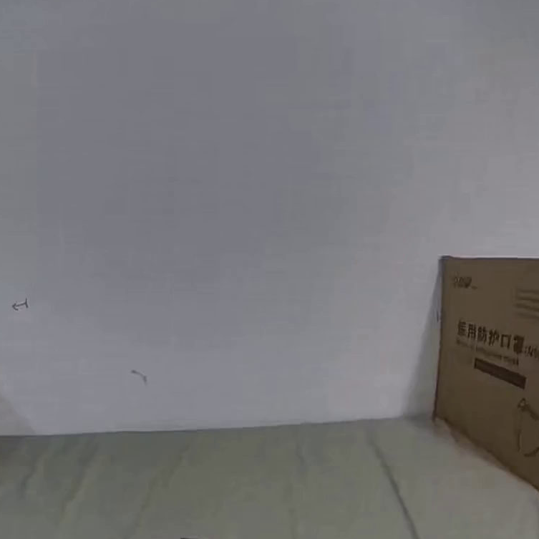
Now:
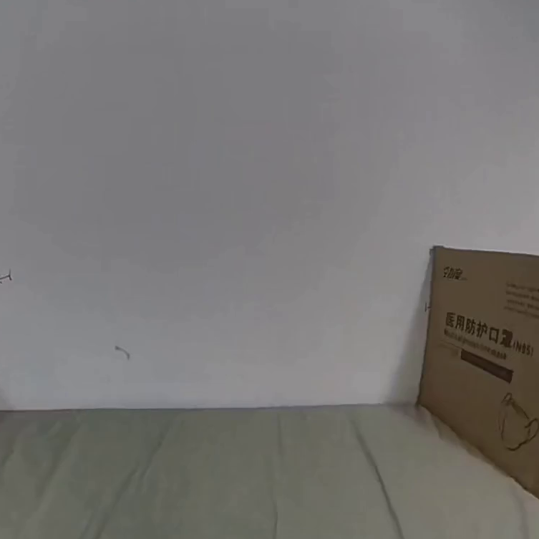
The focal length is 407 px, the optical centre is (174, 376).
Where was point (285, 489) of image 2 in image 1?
[304, 504]
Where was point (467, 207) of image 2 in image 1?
[474, 216]
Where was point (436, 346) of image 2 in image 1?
[449, 356]
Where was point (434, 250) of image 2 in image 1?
[443, 260]
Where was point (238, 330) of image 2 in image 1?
[253, 349]
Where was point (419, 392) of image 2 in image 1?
[435, 404]
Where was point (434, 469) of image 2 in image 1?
[451, 479]
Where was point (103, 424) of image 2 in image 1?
[122, 446]
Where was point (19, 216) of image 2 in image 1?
[34, 243]
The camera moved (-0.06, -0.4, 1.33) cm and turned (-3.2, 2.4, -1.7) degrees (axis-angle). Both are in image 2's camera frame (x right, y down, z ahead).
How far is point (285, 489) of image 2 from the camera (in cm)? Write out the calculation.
Match in image 1: (304, 504)
Lens distortion: too large to triangulate
Depth ≈ 73.7 cm
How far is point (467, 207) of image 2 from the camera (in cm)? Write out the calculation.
Match in image 1: (474, 216)
Lens distortion: too large to triangulate
Depth ≈ 97.6 cm
